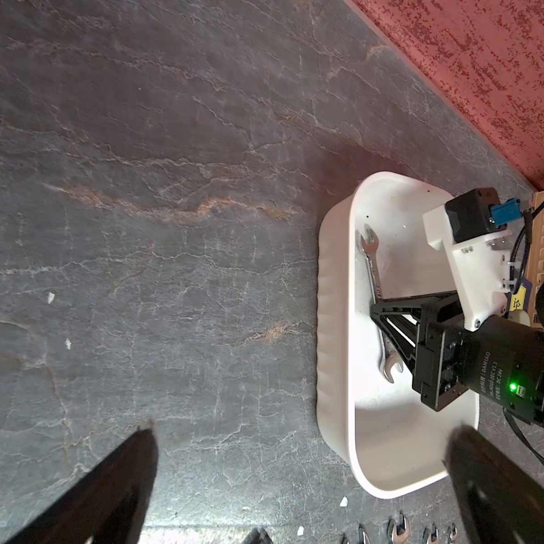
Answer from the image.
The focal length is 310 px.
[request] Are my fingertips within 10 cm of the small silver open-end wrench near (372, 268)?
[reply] no
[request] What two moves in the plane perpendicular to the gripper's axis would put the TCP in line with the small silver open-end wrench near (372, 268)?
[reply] right by 7.5 cm, down by 5.8 cm
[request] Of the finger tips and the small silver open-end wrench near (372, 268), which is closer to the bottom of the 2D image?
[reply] the finger tips
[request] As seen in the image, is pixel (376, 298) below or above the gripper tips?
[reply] above
